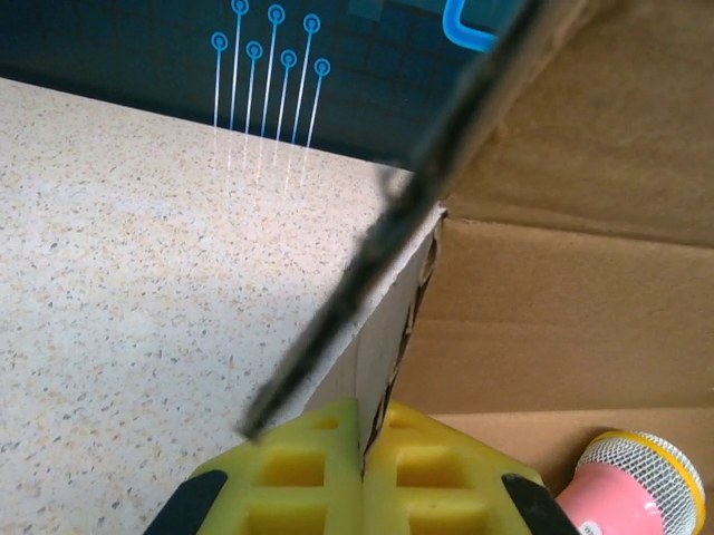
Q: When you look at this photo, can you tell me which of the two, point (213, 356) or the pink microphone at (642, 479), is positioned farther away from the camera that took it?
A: Point (213, 356).
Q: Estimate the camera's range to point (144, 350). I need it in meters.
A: I'd say 0.246 m.
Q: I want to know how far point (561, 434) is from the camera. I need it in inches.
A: 8.8 in, roughly.
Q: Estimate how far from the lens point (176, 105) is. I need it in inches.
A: The depth is 19.5 in.
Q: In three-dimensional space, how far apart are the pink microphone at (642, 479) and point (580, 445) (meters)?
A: The distance is about 0.034 m.
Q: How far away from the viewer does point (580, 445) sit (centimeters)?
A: Depth: 22.9 cm.
